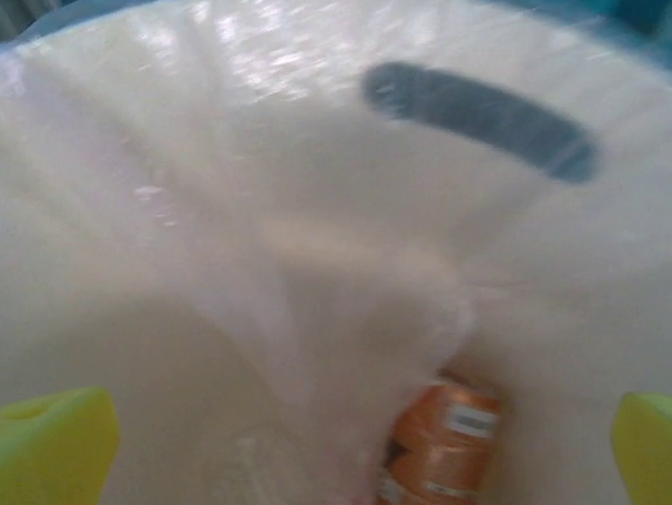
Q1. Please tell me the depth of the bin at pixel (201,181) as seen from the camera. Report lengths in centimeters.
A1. 20.8 cm

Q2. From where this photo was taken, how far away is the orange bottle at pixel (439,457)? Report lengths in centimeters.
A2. 27.5 cm

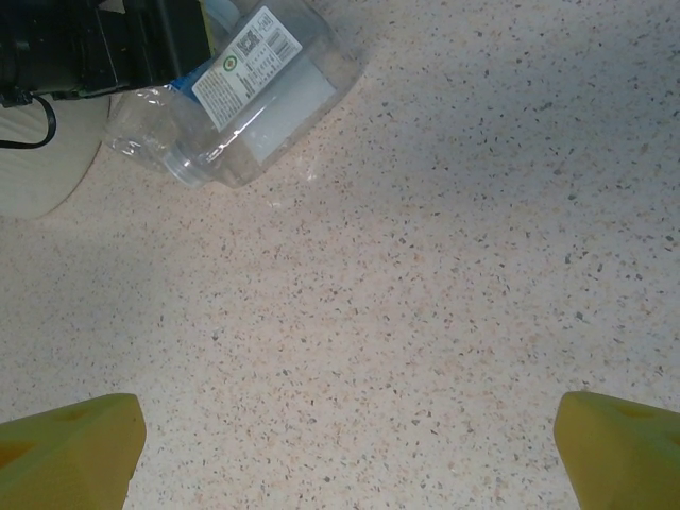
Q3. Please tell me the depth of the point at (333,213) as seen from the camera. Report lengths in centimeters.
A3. 30.5 cm

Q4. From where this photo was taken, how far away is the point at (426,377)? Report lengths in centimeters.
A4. 25.1 cm

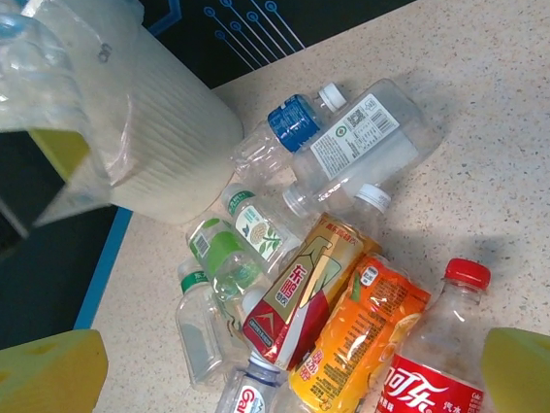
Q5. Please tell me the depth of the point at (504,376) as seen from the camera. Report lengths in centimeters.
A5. 8.4 cm

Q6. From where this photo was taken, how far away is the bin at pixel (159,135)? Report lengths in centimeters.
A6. 47.8 cm

